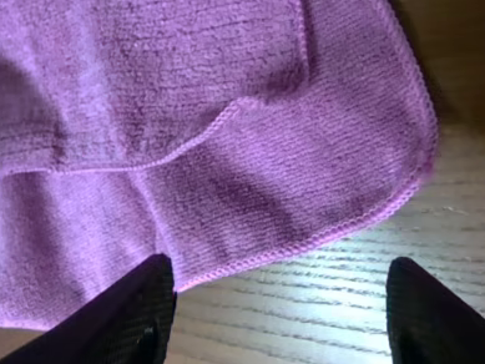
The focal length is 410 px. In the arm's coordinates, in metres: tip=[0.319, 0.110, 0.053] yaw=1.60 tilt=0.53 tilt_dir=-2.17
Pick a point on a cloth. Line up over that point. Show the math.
Cloth: at (155, 99)
Where the gripper would land: (350, 214)
Gap right in the picture ~ -0.087 m
Gap up in the picture ~ 0.042 m
Picture right, in the arm's axes = (cos(yaw), sin(yaw)) = (cos(1.60), sin(1.60)) = (-0.029, 1.000)
Picture up, in the arm's axes = (-sin(yaw), cos(yaw)) = (-1.000, -0.029)
Move = gap right * picture right + gap up * picture up = -0.087 * (-0.029, 1.000) + 0.042 * (-1.000, -0.029) = (-0.039, -0.088) m
New position = tip + move = (0.319, 0.110) + (-0.039, -0.088) = (0.280, 0.022) m
Length of the move = sqrt((-0.039)**2 + (-0.088)**2) = 0.096 m
Already lined up (within 0.02 m)? 0.096 >= 0.02, so no
